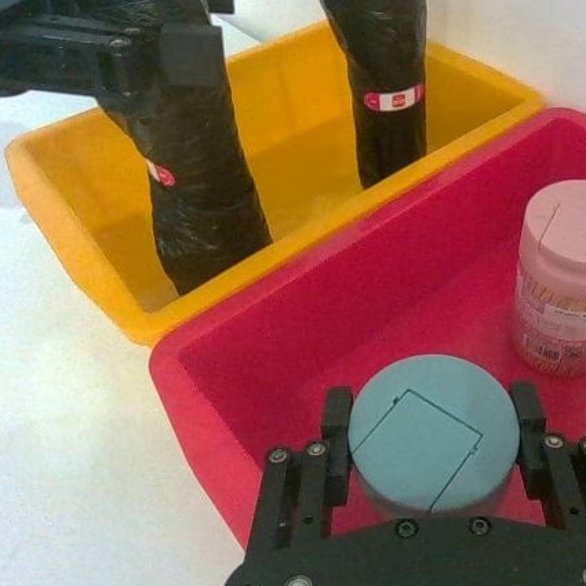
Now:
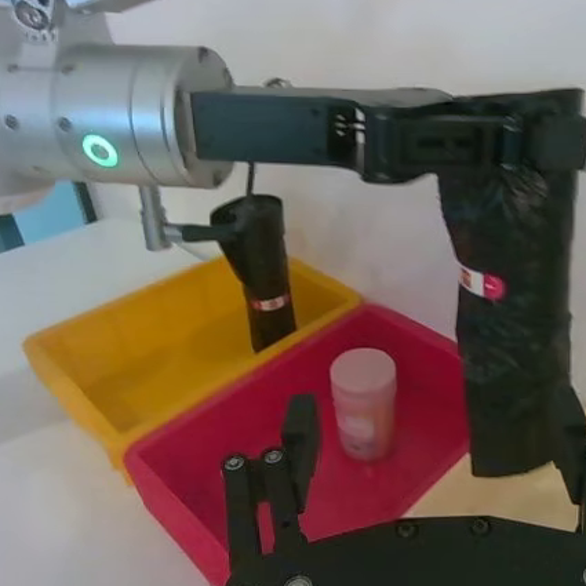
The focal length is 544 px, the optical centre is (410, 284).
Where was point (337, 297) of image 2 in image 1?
[503, 94]
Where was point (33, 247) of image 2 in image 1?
hidden
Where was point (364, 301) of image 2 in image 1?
[549, 102]
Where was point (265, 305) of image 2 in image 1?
[385, 101]
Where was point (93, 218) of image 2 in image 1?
hidden
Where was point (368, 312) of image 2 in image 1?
[561, 120]
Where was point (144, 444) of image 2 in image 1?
[186, 337]
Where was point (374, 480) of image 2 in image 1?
[575, 409]
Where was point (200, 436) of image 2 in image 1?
[286, 321]
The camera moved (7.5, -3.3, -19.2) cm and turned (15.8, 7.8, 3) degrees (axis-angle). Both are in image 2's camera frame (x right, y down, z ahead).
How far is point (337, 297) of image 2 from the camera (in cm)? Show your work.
In image 1: (503, 94)
Lens distortion: small
With the camera's turn undone = (503, 94) rotated by (-15.8, -7.8, -3) degrees = (419, 250)
Disparity in x = 419 − 337 = 82 px
Pixels from centre = 419 − 410 = 9 px
Depth = (focal length × move right − pixels from centre × move ahead) / disparity = (544 × 7.5 − 9 × (-19.2)) / 82 = (4080 − (-172.8)) / 82 = 4252.8 / 82 = 51.9 cm
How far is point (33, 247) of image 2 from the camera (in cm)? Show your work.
In image 1: hidden, so can't triangulate
Depth ≈ 67.7 cm
